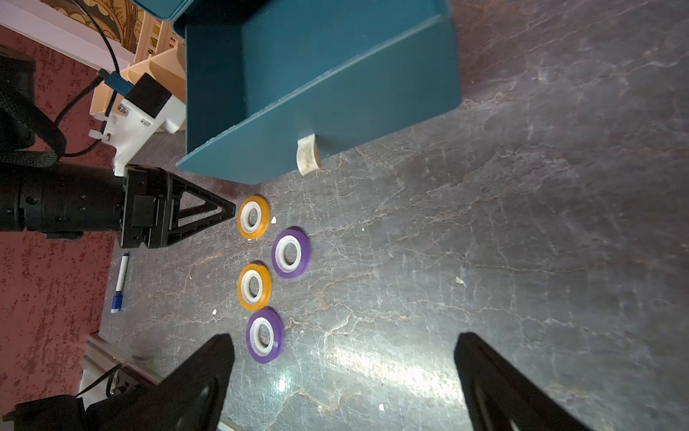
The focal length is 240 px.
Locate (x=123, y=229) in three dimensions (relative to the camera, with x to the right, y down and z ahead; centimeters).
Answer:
(-18.4, 1.5, 20.4)

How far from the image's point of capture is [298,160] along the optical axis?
0.491 ft

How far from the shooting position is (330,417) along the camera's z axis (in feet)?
0.774

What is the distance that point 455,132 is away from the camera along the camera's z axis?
0.703ft

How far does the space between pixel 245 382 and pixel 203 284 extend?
147 millimetres

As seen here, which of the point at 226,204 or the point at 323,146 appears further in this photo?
the point at 226,204

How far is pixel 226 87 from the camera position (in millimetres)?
218

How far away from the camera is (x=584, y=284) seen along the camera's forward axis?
0.525 ft

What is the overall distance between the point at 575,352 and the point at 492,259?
70 mm

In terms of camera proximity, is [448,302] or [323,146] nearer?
[323,146]

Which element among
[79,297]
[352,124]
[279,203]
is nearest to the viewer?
[352,124]

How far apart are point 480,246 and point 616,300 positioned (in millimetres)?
79

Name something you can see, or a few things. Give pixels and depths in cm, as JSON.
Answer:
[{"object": "blue-capped pen", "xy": [120, 283], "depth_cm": 49.8}, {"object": "purple roll", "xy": [264, 335], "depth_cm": 29.3}]

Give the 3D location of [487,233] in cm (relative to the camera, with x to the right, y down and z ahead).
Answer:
(11.7, 1.7, 19.2)

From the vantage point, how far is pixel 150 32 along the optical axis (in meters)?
0.410

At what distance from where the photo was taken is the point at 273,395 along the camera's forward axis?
0.274 metres

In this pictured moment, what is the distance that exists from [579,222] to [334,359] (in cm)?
22.9

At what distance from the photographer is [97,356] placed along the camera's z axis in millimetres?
521
